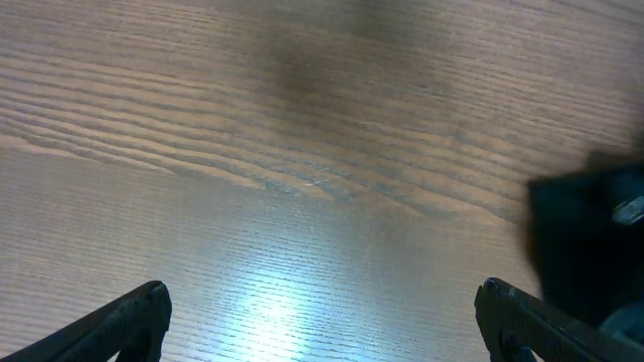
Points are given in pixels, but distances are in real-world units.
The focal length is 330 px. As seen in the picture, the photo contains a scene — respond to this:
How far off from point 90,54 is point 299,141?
0.630 ft

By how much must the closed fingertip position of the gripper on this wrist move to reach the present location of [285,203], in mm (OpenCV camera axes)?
(-32, -15, 182)

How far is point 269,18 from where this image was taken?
278 mm

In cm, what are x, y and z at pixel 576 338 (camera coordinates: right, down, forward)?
(4.7, 3.0, 6.1)

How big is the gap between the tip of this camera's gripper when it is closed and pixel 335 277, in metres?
0.189

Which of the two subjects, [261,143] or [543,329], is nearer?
[543,329]

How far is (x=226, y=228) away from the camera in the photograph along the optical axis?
27.6cm

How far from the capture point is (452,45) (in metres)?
0.281

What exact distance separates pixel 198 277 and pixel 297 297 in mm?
85

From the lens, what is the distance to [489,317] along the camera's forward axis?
0.294 ft

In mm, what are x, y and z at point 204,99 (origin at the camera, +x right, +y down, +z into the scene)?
(-102, -70, 276)

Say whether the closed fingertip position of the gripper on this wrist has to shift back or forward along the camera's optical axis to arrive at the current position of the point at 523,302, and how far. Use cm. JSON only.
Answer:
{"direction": "back", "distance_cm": 1.9}

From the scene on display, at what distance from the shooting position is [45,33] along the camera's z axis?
10.76 inches

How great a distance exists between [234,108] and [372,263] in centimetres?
17.7

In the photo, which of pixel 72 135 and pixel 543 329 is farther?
pixel 72 135

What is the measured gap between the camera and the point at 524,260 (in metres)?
0.281

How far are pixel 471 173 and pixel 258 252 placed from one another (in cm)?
19.5

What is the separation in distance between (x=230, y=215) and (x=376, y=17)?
0.210 meters

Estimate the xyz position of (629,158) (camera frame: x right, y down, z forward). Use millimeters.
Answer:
(267, -21, 284)

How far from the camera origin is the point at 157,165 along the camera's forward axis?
275 millimetres

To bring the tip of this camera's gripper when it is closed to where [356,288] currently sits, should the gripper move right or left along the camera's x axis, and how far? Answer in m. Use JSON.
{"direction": "right", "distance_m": 0.028}

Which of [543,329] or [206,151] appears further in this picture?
[206,151]

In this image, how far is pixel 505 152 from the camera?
0.281 metres

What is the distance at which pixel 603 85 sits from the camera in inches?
11.16

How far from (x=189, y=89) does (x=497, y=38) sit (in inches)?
10.58
